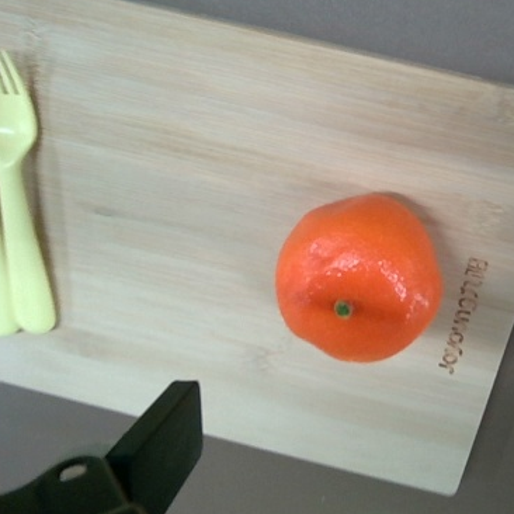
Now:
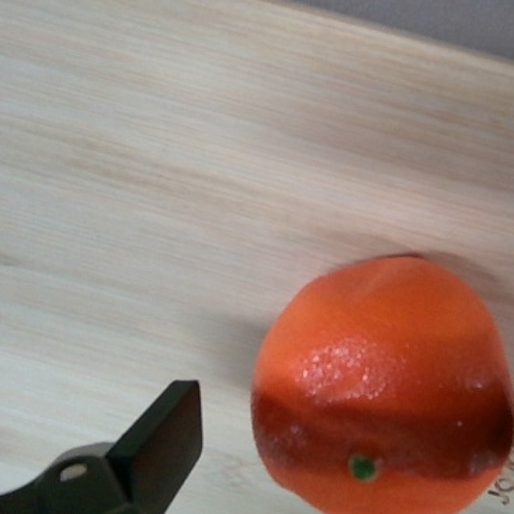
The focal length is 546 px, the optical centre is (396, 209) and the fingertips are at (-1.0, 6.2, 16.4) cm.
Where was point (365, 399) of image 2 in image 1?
[341, 271]
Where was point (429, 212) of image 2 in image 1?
[384, 166]
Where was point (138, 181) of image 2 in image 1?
[196, 154]
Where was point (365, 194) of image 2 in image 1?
[343, 156]
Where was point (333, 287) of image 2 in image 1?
[321, 211]
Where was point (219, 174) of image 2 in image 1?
[250, 147]
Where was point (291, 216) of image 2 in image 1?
[297, 173]
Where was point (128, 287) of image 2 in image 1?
[189, 227]
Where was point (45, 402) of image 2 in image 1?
[131, 314]
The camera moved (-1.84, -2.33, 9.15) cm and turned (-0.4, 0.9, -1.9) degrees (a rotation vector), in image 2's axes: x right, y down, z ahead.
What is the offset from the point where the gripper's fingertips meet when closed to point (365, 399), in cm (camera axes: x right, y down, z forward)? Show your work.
Same point in image 1: (341, 271)
Lens distortion: small
With the camera's turn undone = (341, 271) rotated by (0.4, -0.9, 1.9) degrees = (330, 265)
Disparity in y = 265 - 399 = -134 px
Pixels from centre = 265 - 209 = 56 px
Depth = (focal length × move down - pixels from centre × move ahead) / disparity = (546 × (-2.33) - 56 × 9.15) / (-134) = (-1272.18 - 512.4) / (-134) = -1784.58 / (-134) = 13.3 cm
Right of the camera = (x - centre x) × depth / focal length = (365 - 396) × 13.3 / 546 = -0.8 cm
Down from the camera = (y - centre y) × depth / focal length = (399 - 209) × 13.3 / 546 = 4.6 cm
From the fingertips = (right, down, depth) - fingertips = (-0.8, 4.6, 13.3) - (-1.0, 6.2, 16.4) = (0.2, -1.6, -3.1) cm
Between the fingers? no
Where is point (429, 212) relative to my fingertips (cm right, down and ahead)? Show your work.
Same point in image 1: (384, 166)
Lens distortion: small
With the camera's turn undone = (384, 166) rotated by (0.4, -0.9, 1.9) degrees = (377, 162)
Disparity in x = 377 - 429 = -52 px
Pixels from centre = 377 - 396 = -19 px
Depth = (focal length × move right - pixels from centre × move ahead) / disparity = (546 × (-1.84) - (-19) × 9.15) / (-52) = (-1004.64 - (-173.85)) / (-52) = -830.79 / (-52) = 16.0 cm
Right of the camera = (x - centre x) × depth / focal length = (429 - 396) × 16.0 / 546 = 1.0 cm
Down from the camera = (y - centre y) × depth / focal length = (212 - 209) × 16.0 / 546 = 0.1 cm
From the fingertips = (right, down, depth) - fingertips = (1.0, 0.1, 16.0) - (-1.0, 6.2, 16.4) = (2.0, -6.1, -0.4) cm
Between the fingers? no
